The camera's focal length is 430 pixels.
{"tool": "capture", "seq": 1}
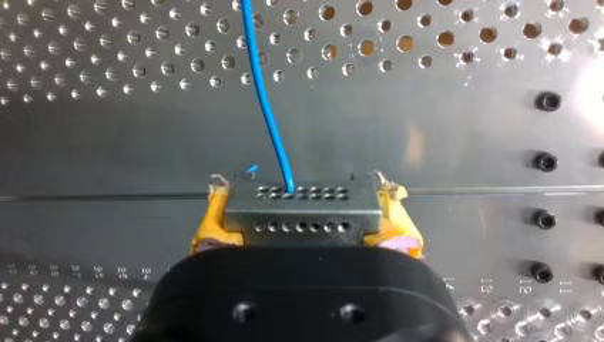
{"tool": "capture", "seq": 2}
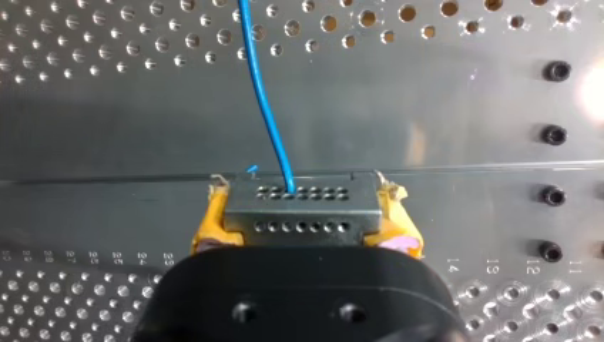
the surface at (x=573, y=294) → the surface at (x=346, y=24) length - 18.5 centimetres
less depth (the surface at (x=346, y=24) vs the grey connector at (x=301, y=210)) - the grey connector at (x=301, y=210)
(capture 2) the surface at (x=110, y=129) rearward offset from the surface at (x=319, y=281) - 19.5 centimetres
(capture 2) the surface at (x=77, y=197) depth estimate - 29.4 centimetres
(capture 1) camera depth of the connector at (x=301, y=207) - 11.6 centimetres
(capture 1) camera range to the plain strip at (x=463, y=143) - 22.7 centimetres
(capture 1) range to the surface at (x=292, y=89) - 24.4 centimetres
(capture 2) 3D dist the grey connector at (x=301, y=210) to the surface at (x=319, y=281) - 3.7 centimetres
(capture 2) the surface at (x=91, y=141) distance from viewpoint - 28.1 centimetres
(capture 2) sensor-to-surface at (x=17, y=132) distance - 29.5 centimetres
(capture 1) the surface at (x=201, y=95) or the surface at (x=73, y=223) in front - the surface at (x=201, y=95)
